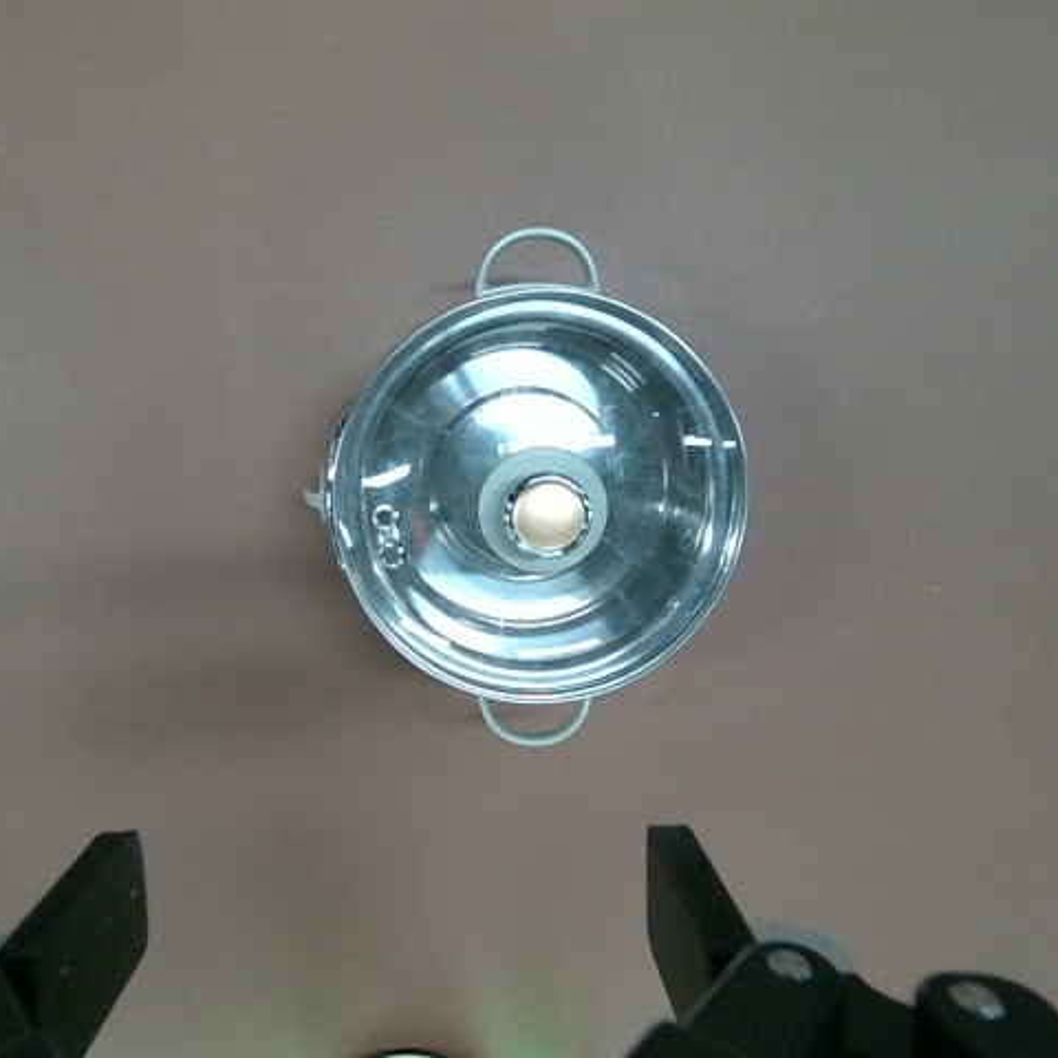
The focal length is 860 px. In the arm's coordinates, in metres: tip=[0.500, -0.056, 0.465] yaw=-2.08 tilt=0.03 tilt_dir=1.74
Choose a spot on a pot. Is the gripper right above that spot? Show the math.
Pot: pixel (527, 497)
Spot straight below the gripper: (445, 538)
Offset right in the image: about 0.047 m
Offset up in the image: about 0.039 m
Image right, in the arm's axes = (cos(yaw), sin(yaw)) = (cos(-2.08), sin(-2.08)) = (-0.487, -0.873)
Image up, in the arm's axes = (-sin(yaw), cos(yaw)) = (0.873, -0.487)
Move = offset right * image right + offset up * image up = 0.047 * (-0.487, -0.873) + 0.039 * (0.873, -0.487) = (0.011, -0.060) m
New position = tip + move = (0.500, -0.056) + (0.011, -0.060) = (0.511, -0.116) m
Distance to move = sqrt(0.011^2 + (-0.060)^2) = 0.061 m
Lined up (within 0.02 m)? 0.061 >= 0.02, so no
